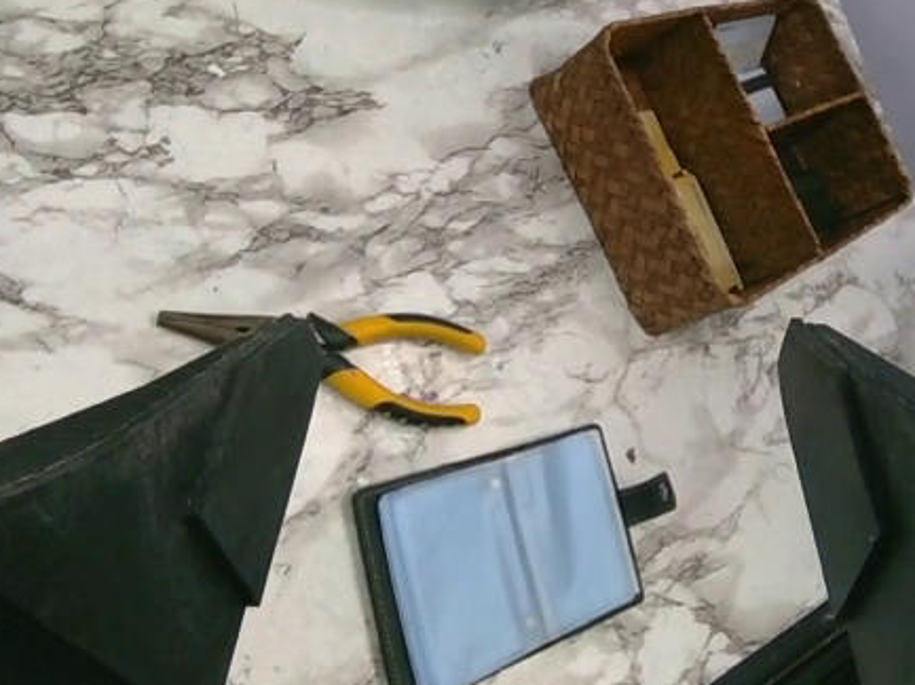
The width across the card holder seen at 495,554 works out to 103 millimetres.
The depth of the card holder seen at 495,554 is 429 millimetres.
